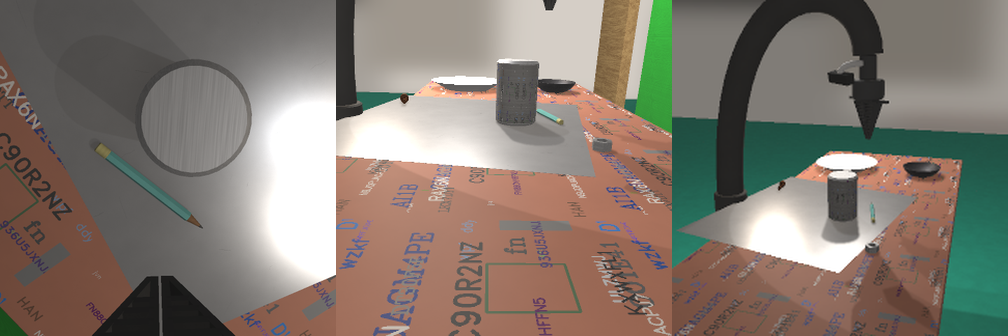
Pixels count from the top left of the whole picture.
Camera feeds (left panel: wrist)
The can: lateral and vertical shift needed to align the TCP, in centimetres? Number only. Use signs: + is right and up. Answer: +2.2, +6.4
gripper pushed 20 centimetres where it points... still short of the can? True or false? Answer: false
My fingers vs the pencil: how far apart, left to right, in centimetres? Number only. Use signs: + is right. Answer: -1.1
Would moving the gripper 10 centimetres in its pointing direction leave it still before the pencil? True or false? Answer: true
